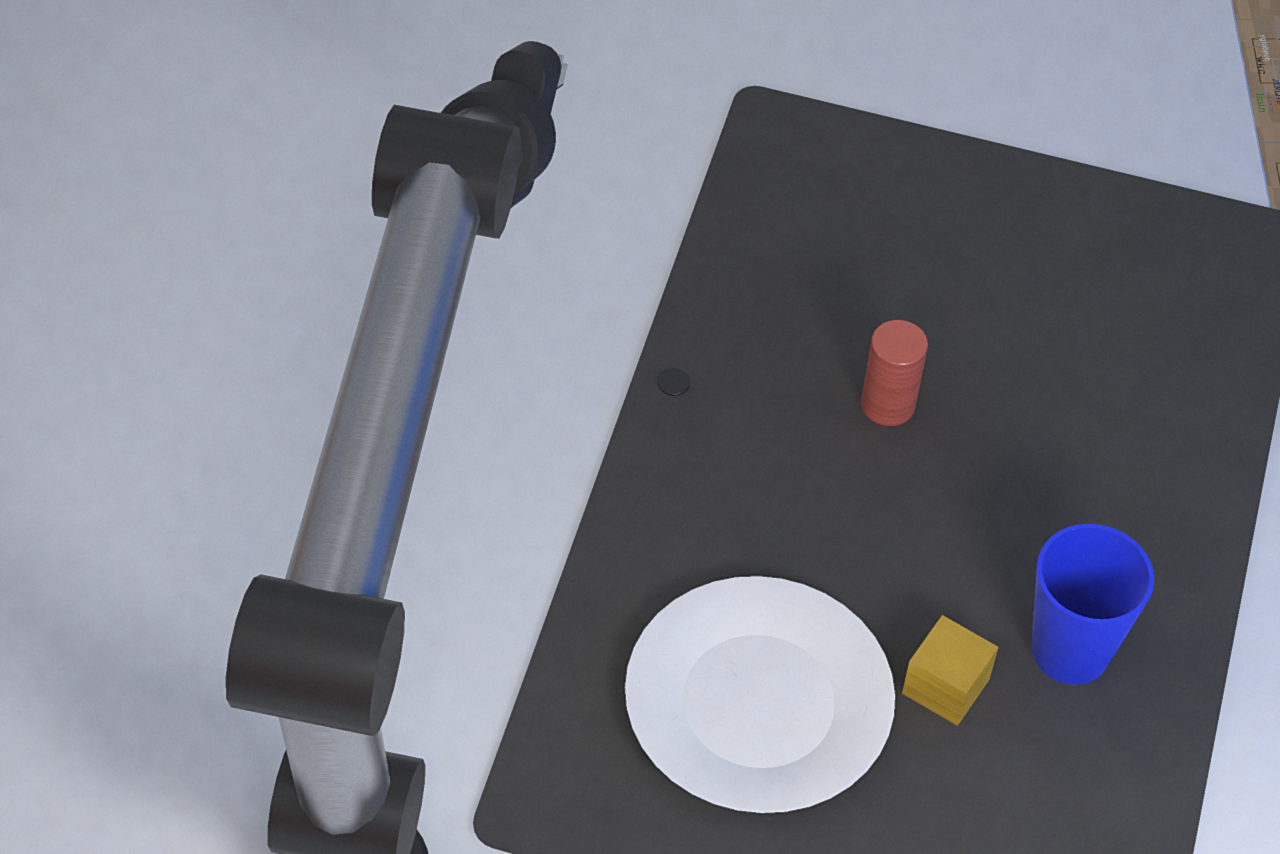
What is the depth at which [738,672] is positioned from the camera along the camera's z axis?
5.818 ft

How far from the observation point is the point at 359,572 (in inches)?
55.83

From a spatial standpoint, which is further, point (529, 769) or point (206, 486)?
point (206, 486)

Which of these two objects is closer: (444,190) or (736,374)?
(444,190)

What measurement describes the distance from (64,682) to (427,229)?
0.41m

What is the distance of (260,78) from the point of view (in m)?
2.06

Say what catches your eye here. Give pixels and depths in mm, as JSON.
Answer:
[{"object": "cylinder", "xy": [894, 372], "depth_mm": 1843}, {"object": "cup", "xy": [1088, 588], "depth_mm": 1782}]

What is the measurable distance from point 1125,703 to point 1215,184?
0.46 meters

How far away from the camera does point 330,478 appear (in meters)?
1.46

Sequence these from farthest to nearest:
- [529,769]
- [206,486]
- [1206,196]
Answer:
[1206,196]
[206,486]
[529,769]

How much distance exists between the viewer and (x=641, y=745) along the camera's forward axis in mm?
1727

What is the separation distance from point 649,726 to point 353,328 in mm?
385

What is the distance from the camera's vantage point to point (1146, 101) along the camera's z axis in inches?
81.89

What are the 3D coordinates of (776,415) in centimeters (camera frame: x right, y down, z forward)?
(9.5, -0.8, 189.6)

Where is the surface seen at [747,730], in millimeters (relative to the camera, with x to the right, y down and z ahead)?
(69, 194, 1749)

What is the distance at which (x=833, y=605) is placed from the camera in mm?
1791

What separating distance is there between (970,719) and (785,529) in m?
0.18

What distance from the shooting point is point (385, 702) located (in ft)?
4.65
